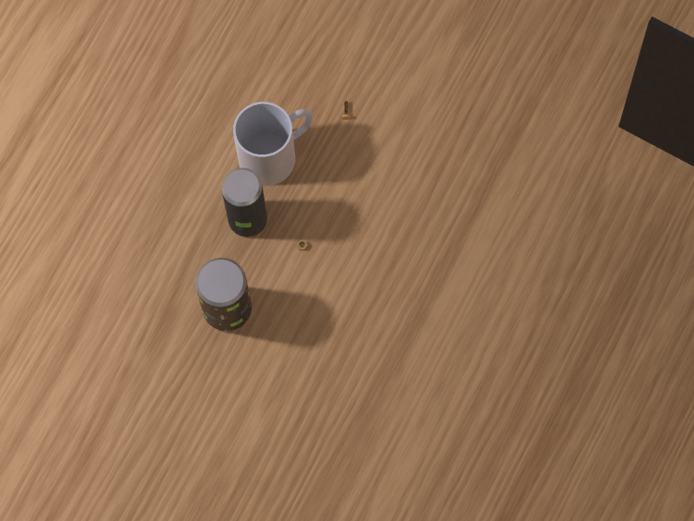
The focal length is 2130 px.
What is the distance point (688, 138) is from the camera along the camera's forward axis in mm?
2727

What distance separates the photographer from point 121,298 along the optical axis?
2858mm

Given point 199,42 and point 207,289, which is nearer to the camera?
point 207,289

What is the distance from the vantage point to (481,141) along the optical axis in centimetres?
291.9

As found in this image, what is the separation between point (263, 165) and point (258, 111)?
75 millimetres

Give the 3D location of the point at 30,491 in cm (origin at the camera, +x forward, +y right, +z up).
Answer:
(277.8, -41.2, -30.1)

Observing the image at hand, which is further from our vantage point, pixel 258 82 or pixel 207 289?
pixel 258 82

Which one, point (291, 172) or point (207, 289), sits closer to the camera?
point (207, 289)

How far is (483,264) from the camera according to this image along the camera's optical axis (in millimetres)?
2864

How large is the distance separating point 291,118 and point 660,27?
0.56 meters

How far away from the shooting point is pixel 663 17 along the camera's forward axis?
116.98 inches

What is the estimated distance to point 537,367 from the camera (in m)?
2.82

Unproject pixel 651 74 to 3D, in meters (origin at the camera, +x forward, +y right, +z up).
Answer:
(2.618, 0.374, 0.229)

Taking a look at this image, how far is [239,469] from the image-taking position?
9.132 ft

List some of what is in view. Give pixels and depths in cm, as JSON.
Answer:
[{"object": "can", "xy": [223, 293], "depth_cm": 273.0}]

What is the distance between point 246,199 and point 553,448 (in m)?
0.52

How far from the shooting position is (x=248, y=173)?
276.7 centimetres

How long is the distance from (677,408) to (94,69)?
0.93 m
